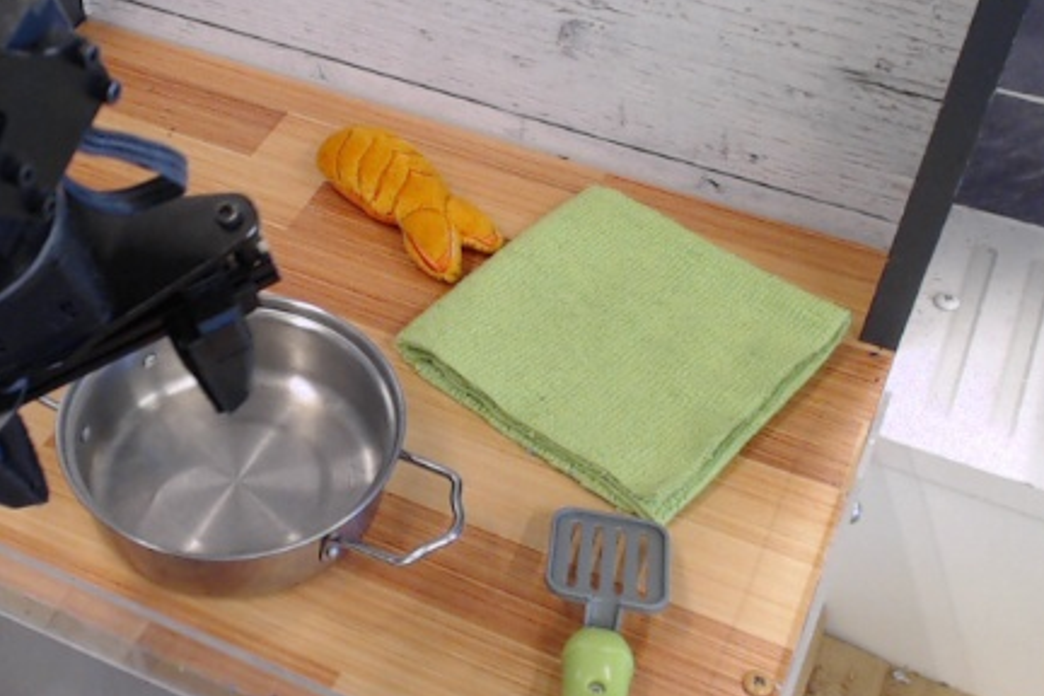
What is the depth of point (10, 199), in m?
0.245
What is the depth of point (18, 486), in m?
0.349
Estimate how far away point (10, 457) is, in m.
0.346
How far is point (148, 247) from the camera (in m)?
0.314
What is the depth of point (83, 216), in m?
0.319
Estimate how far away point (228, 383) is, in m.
0.350
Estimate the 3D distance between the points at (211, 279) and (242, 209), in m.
0.018
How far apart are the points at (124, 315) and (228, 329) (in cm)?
2.7
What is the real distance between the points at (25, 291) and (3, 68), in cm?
5.1
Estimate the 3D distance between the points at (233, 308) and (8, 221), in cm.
7.1
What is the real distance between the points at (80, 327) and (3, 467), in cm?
5.1
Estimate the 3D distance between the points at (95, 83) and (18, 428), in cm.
13.6
